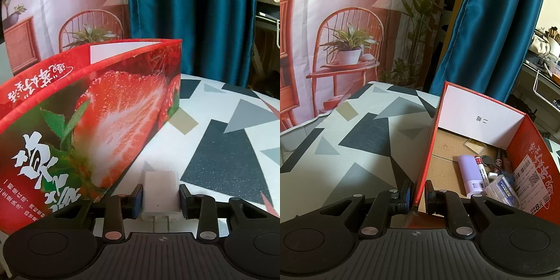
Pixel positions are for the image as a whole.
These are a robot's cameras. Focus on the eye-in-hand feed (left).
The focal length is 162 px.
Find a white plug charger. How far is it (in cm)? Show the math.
Position in the image: (161, 191)
Edge pixels: (159, 171), (162, 221)
Size in pixels = √((162 − 159)² + (221 − 171)²) = 50 px
True size ≈ 4.3 cm
Distance = focal length × true size / size in pixels = 162 × 4.3 / 50 = 13.9 cm
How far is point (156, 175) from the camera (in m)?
0.14
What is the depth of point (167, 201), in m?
0.12
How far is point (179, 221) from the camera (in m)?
0.14
